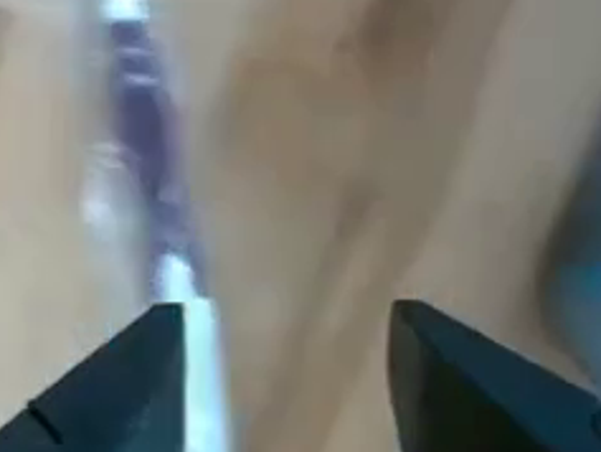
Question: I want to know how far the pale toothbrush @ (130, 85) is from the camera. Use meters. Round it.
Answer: About 0.17 m.

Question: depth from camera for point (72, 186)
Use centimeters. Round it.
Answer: I'd say 17 cm.

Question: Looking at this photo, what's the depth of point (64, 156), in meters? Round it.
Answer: 0.17 m.

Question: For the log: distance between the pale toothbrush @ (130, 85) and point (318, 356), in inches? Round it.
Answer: Estimated: 3 in.

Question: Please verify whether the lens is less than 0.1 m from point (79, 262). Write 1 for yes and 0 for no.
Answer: 0

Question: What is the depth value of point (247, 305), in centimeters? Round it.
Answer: The camera is 19 cm from point (247, 305).

